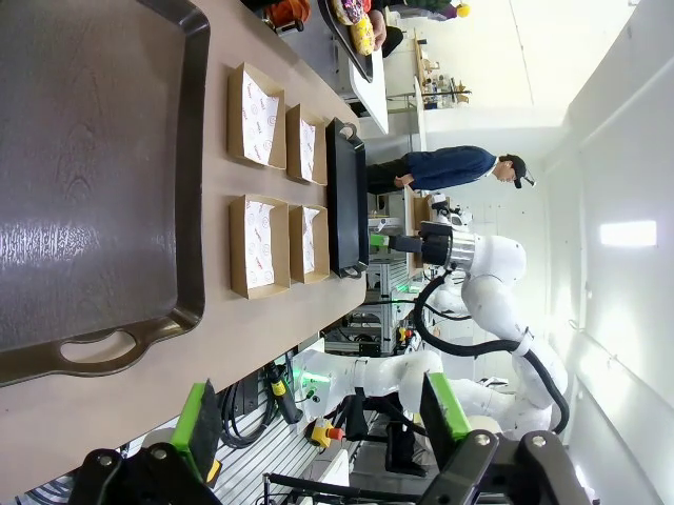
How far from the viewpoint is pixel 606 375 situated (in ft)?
8.252

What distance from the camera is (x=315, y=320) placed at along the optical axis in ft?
2.610

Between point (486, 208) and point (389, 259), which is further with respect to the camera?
point (486, 208)

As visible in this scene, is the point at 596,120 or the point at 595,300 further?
the point at 595,300

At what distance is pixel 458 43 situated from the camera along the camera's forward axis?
3.938m

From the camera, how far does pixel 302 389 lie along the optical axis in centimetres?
101.2

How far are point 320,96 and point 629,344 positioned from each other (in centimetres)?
276.4

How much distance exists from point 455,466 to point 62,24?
40.2 cm

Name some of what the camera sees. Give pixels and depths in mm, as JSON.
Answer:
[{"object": "brown tray", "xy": [84, 179], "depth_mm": 280}]

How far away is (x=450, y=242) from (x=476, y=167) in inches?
70.11

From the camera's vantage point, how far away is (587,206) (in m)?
3.052

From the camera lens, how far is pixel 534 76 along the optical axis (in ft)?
11.915

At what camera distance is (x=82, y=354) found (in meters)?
0.272

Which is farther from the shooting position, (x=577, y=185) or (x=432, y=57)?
(x=432, y=57)

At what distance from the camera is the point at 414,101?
3.805 meters

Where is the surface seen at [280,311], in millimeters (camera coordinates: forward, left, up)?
(647, 96, -93)

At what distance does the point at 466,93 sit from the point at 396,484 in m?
4.361

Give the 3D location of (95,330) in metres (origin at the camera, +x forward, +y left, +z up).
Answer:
(0.291, 0.217, -0.066)
